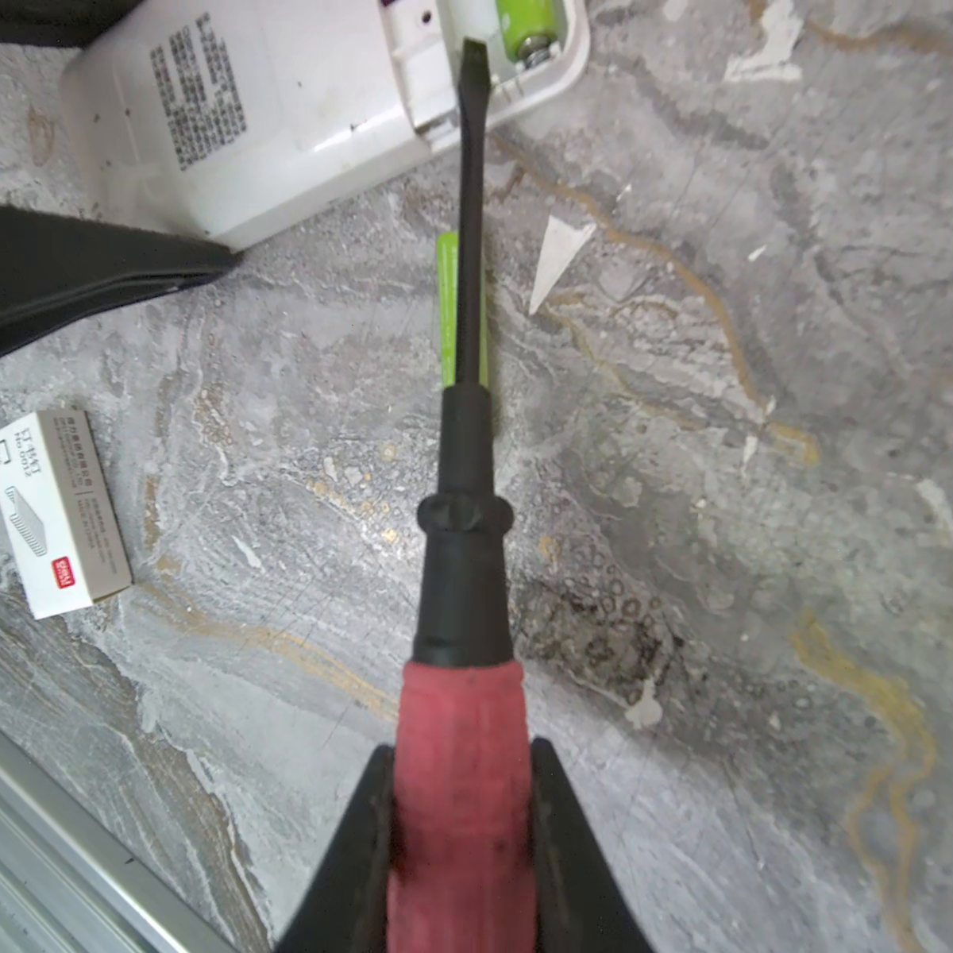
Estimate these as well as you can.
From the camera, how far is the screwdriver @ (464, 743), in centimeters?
About 7.5 cm from the camera.
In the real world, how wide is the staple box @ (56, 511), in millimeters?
It's about 33 mm across.
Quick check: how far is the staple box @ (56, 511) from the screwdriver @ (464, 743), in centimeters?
14.9 cm or so.
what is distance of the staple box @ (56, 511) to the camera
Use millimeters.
159 mm from the camera.
